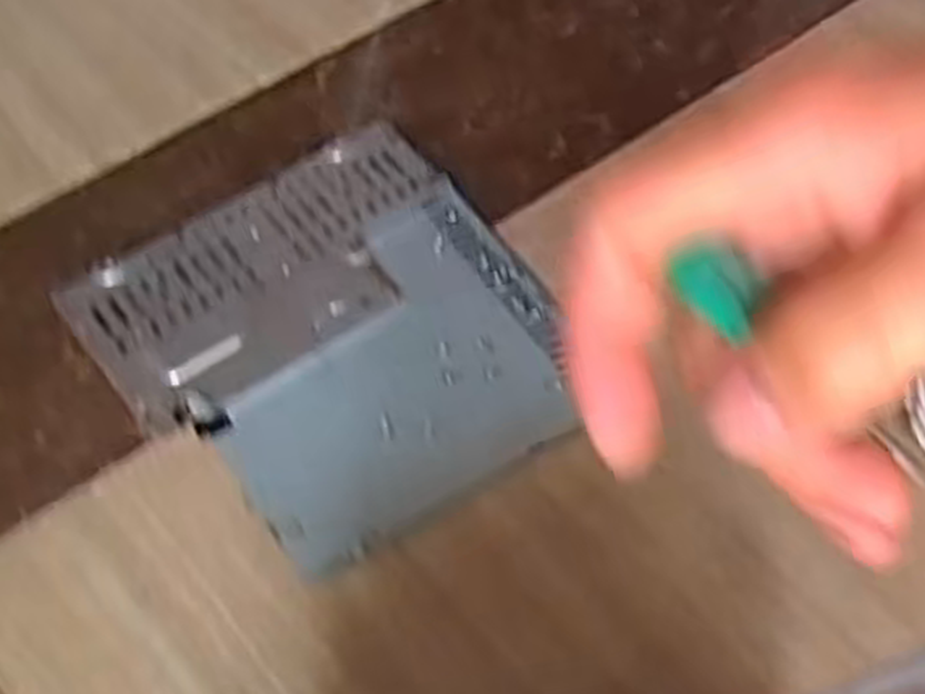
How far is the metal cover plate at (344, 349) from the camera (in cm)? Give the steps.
Edges: (142, 430), (490, 224)
Actual size ≈ 17.6 cm
Size in the image = √((490 − 142)² + (430 − 224)²) = 404 px
Focal length ≈ 1140 px
Distance = focal length × actual size ÷ size in the image = 1140 × 17.6 ÷ 404 = 49.7 cm
